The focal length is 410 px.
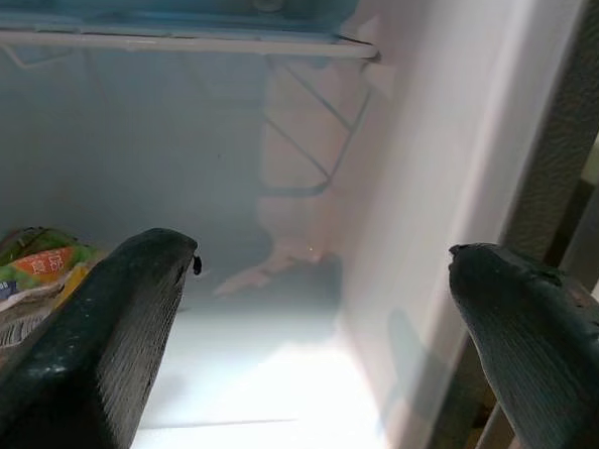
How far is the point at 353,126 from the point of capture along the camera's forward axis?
27.5 centimetres

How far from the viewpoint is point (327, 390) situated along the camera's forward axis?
0.24 m

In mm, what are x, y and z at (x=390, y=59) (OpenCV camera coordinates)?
(47, -85, 209)

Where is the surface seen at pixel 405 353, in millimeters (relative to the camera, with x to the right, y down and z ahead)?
(47, 57, 184)

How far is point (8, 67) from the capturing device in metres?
0.28

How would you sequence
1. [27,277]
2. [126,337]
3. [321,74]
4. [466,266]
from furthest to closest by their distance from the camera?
[321,74]
[27,277]
[466,266]
[126,337]

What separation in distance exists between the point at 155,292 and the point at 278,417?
6.94 inches

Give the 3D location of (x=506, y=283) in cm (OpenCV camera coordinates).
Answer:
(4.0, 1.1, 8.0)

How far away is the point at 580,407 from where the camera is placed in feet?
0.21

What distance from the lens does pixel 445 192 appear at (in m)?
0.15

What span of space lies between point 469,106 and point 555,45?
29 millimetres

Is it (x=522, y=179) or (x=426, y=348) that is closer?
(x=522, y=179)

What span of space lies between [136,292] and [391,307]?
0.501ft

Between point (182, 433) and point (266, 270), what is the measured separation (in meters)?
0.14

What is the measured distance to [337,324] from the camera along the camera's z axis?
28.1cm

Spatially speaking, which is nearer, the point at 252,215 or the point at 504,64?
the point at 504,64

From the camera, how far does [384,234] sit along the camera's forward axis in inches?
8.44

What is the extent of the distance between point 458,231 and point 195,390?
179mm

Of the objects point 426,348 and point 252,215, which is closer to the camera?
point 426,348

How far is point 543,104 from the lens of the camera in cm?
12.1

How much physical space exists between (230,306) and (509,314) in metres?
0.25

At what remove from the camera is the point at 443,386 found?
0.17 meters

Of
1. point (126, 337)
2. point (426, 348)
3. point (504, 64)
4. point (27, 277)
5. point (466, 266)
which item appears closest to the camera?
point (126, 337)
